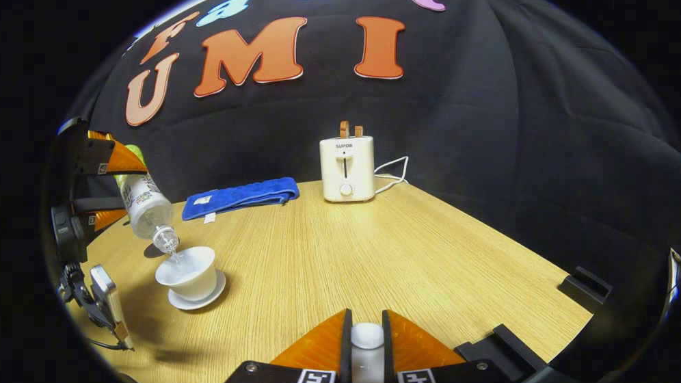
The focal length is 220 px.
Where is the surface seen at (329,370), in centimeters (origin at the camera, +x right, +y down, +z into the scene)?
(-0.8, 8.6, 6.4)

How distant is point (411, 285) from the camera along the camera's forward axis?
0.686 feet

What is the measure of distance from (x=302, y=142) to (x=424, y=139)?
0.433 meters

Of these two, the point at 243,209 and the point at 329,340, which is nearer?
the point at 329,340

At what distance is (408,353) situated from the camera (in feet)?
0.241

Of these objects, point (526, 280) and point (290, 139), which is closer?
point (526, 280)

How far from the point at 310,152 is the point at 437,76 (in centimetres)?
56.2

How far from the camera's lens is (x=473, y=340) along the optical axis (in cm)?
11.4

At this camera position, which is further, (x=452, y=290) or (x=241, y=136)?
(x=241, y=136)

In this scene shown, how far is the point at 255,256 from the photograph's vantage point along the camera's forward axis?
30.7cm

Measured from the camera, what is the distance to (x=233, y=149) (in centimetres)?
65.3

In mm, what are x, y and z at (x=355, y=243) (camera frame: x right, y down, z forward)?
(23, 90, 328)

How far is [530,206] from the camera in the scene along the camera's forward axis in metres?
0.509

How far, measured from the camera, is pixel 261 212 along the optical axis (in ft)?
1.685

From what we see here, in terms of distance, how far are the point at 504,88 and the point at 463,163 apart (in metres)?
0.354

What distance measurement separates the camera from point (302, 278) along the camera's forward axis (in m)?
0.244

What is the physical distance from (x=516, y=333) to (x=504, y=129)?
2.253ft

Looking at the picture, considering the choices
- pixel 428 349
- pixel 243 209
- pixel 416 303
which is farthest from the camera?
pixel 243 209

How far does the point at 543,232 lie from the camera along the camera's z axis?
1.523ft

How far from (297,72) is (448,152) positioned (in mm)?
610

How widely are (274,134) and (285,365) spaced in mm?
698

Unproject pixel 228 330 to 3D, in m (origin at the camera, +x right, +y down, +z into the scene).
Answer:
(-0.117, 0.147, 0.152)

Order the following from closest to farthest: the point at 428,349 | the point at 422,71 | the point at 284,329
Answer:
the point at 428,349 < the point at 284,329 < the point at 422,71
